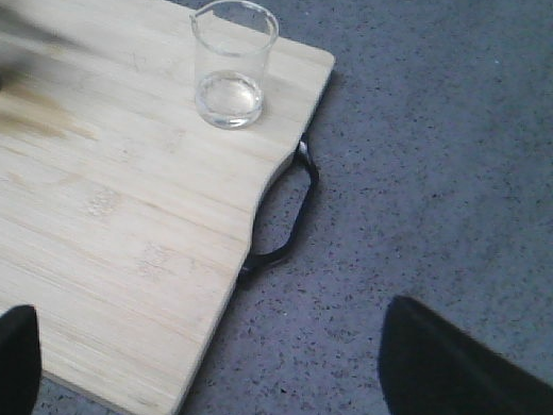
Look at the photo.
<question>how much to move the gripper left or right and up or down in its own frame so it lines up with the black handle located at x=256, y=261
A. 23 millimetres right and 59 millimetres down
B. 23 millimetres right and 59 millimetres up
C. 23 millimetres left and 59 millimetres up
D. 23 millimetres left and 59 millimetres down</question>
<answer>A</answer>
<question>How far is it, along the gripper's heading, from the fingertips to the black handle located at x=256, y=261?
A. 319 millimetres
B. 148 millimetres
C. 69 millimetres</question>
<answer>B</answer>
